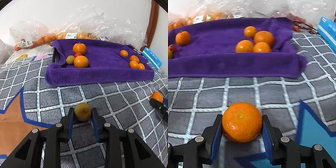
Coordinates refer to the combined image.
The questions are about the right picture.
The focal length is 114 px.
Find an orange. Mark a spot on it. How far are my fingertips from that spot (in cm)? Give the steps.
Where the fingertips would meet: pixel (243, 120), depth ≈ 12.9 cm
Orange: pixel (242, 122), depth ≈ 9.7 cm
Forward = object depth − fingertip depth = 9.7 − 12.9 = -3.2 cm
Right of the fingertips ≈ -0.1 cm
Down from the fingertips ≈ -0.7 cm
Straight-line distance = √(forward² + right² + down²) = √((-3.2)² + (-0.1)² + (-0.7)²) = 3.3 cm
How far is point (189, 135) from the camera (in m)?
0.116
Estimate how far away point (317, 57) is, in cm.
20.1
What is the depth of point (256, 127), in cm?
9.8
